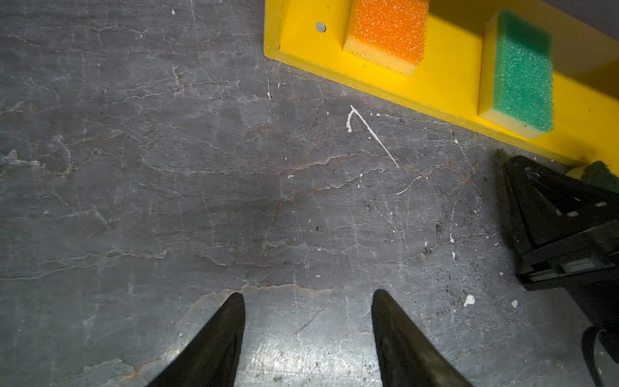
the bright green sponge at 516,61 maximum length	116 mm
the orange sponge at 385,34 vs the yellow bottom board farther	the yellow bottom board
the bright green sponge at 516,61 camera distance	217 mm
